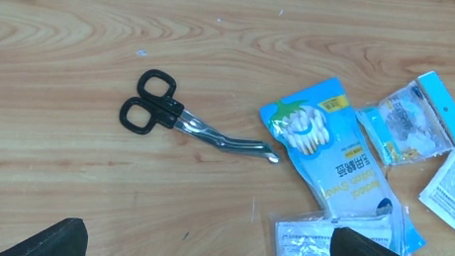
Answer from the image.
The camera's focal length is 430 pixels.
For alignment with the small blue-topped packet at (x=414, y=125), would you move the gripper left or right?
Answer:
right
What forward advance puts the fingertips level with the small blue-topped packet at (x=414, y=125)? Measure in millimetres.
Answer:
217 millimetres
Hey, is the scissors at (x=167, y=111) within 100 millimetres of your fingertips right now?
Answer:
no
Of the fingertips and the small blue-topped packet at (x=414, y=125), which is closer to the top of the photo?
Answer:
the small blue-topped packet at (x=414, y=125)
